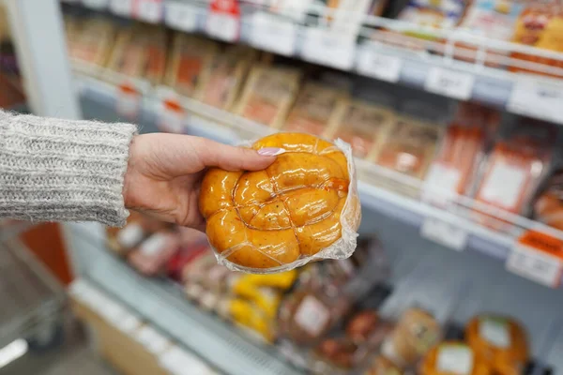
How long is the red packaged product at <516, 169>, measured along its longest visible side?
17.4 cm.
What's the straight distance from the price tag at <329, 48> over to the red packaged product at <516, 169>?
36.0 cm.
